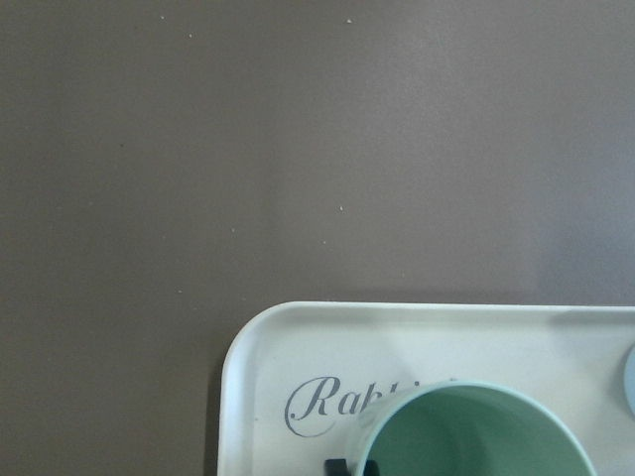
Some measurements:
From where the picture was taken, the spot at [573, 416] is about 23.8 cm away.
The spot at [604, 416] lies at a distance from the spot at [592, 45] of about 21.7 cm.
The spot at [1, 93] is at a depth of 22.1 cm.
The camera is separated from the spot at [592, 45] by 28.2 cm.
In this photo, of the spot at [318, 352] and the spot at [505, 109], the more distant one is the spot at [505, 109].
